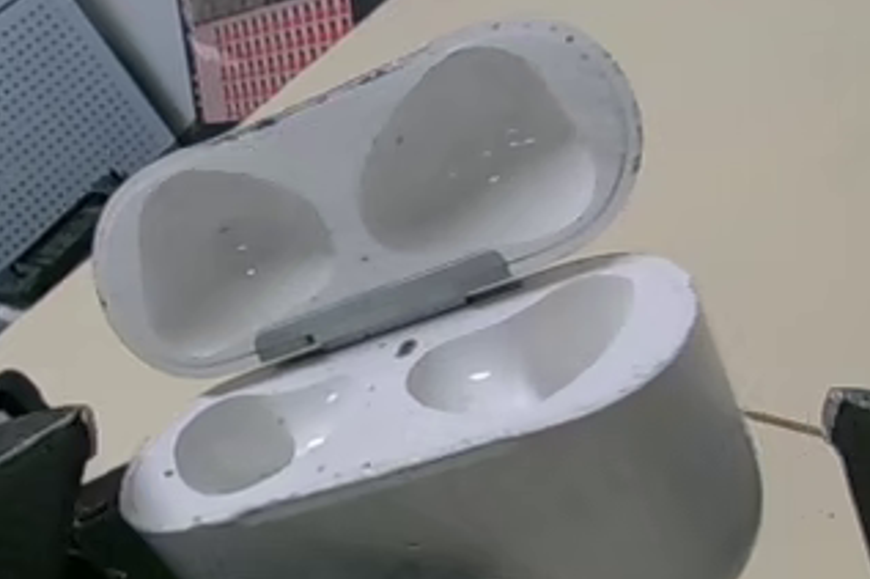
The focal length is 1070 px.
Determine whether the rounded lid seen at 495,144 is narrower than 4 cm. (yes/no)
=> yes
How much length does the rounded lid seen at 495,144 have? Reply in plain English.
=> My estimate is 5.6 cm.
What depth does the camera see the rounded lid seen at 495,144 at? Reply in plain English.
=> Its depth is about 9.8 cm.
